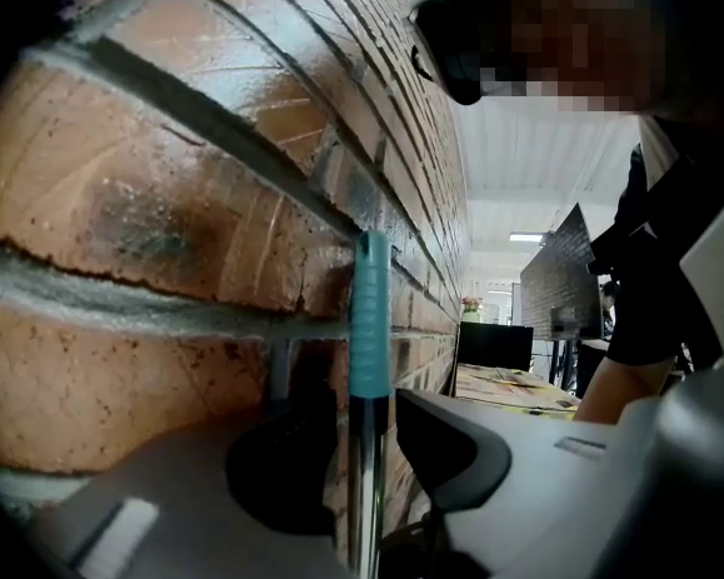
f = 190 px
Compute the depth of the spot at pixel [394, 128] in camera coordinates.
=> It's about 6.5 in away.
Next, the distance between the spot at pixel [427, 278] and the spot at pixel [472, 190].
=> The distance is about 111.8 in.
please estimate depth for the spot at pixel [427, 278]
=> Looks like 11.1 in.
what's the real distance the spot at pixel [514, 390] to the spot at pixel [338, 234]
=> Roughly 25.9 in in a straight line.
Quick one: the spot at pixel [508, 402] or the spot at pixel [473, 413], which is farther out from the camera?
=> The spot at pixel [508, 402] is farther.
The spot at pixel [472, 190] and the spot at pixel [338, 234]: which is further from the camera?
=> Looks like the spot at pixel [472, 190].
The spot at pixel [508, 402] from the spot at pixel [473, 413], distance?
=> Looks like 18.3 in.
